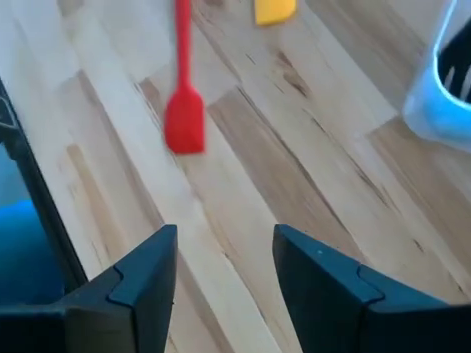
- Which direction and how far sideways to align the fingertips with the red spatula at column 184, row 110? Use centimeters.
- 2.5 centimeters to the left
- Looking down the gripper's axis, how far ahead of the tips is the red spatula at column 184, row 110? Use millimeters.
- 214 millimeters
